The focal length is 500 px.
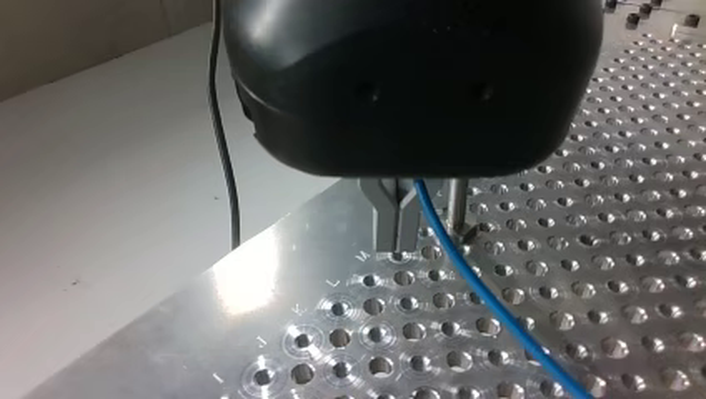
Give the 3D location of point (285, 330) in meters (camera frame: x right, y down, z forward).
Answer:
(-0.029, 0.045, 0.199)

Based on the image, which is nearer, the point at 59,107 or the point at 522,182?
the point at 522,182

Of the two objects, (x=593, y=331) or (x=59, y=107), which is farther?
(x=59, y=107)

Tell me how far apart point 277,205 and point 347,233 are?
1.164 meters

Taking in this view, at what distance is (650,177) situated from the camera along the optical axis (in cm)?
26.2

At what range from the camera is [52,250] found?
1.290 m

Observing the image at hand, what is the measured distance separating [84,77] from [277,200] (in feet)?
4.216

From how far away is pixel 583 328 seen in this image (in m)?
0.192

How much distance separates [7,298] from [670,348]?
136.3 centimetres

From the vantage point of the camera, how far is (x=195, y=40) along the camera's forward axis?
237.8 centimetres

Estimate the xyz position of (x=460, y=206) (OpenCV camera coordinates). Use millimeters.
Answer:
(46, -4, 227)

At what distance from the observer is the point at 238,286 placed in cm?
21.8

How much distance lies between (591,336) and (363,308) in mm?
87

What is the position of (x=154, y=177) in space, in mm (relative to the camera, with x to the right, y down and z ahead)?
(-612, -114, 1516)

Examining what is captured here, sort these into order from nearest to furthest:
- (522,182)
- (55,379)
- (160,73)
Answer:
1. (55,379)
2. (522,182)
3. (160,73)

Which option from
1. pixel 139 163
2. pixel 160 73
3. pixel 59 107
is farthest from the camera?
pixel 160 73

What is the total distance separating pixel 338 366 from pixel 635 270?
130 mm

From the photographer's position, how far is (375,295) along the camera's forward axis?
21.1 cm

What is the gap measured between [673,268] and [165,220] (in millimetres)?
1315

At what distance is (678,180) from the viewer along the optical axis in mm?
259

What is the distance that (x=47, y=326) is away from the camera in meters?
1.099

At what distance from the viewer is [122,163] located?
5.209 ft

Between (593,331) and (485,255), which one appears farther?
(485,255)
